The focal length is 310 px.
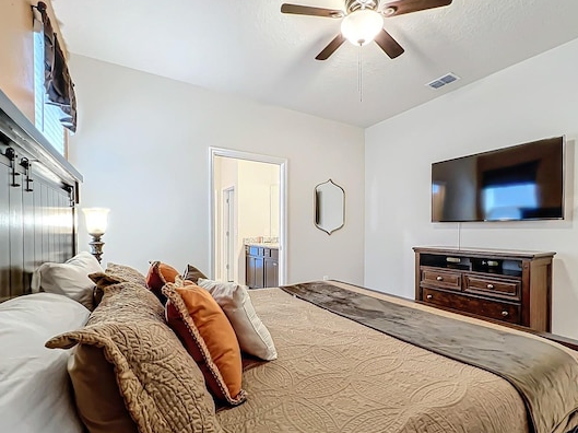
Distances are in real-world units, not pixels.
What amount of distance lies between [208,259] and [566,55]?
4105mm

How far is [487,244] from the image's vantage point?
321 centimetres

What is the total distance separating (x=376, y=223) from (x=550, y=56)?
8.93 feet

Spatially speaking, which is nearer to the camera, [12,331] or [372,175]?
[12,331]

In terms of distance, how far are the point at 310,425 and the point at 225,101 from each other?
3.82 metres

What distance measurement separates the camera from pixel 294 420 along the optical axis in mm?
802

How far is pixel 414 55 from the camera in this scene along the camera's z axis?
2.94 metres

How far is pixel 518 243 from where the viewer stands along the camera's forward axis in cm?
296

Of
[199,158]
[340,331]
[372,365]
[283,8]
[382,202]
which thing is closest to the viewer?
[372,365]

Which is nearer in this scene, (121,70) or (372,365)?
(372,365)

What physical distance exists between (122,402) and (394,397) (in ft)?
2.39

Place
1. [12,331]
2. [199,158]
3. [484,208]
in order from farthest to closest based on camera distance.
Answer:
[199,158] → [484,208] → [12,331]

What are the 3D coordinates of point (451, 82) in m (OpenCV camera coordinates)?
(1.84, -1.50, 3.44)

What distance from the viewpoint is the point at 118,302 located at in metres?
0.98

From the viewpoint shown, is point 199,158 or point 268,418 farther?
point 199,158

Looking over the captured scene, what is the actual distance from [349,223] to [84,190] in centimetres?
343

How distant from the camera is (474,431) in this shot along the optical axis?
80 centimetres

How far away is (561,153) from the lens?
2.56 m

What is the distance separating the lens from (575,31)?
252cm

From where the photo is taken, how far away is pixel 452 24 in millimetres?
2495

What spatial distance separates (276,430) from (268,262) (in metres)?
4.30

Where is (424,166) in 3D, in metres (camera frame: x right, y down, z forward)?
(1.81, -0.65, 4.01)

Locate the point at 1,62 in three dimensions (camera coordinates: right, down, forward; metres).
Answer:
(-1.33, -0.71, 1.55)
